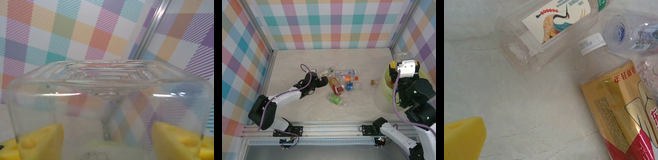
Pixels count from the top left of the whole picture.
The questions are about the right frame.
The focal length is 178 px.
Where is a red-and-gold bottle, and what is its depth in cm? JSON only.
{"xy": [628, 117], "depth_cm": 17.1}
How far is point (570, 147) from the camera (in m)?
0.196
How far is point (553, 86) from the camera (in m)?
0.206
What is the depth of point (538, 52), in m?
0.150
